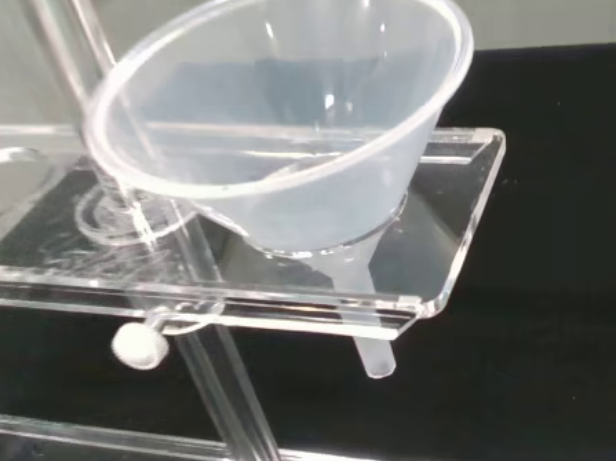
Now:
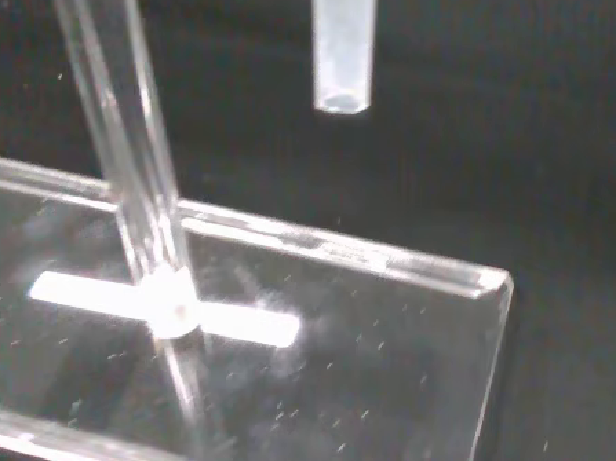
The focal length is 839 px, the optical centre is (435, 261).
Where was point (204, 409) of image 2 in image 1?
out of view
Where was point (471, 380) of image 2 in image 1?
out of view
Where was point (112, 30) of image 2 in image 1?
[222, 390]
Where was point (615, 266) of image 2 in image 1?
out of view
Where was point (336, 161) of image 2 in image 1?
[413, 398]
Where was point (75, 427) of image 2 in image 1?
out of view
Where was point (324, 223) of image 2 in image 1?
[405, 455]
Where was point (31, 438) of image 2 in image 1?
out of view
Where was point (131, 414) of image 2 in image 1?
out of view
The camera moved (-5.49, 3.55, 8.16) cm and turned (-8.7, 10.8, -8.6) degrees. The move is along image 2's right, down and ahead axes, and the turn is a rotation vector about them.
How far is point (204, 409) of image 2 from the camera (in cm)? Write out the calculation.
In image 1: out of view, so can't triangulate
Depth by eye ≈ 24.3 cm
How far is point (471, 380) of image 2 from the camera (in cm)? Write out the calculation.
In image 1: out of view, so can't triangulate
Depth by eye ≈ 25.7 cm
